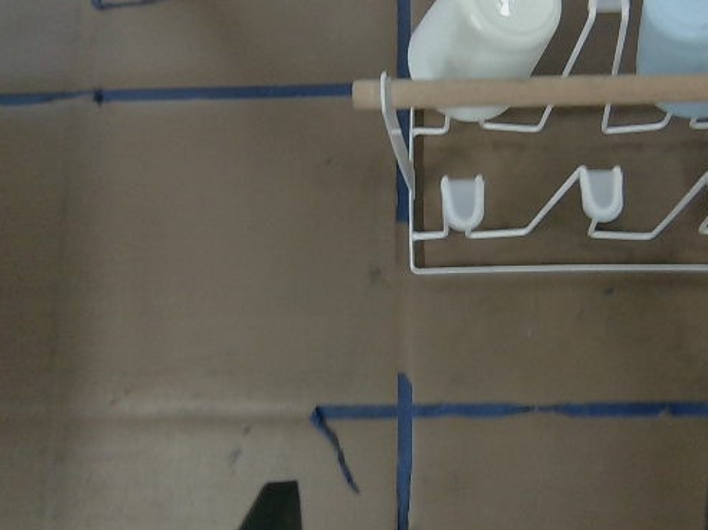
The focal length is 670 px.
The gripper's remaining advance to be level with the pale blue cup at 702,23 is 20.5 cm.
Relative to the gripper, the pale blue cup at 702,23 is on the right.
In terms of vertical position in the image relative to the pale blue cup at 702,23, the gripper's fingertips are further down.
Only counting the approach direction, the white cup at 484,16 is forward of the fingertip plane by 19.4 cm.
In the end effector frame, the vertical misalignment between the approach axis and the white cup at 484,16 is 15.6 cm up.
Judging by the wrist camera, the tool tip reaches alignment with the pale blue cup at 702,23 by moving up.
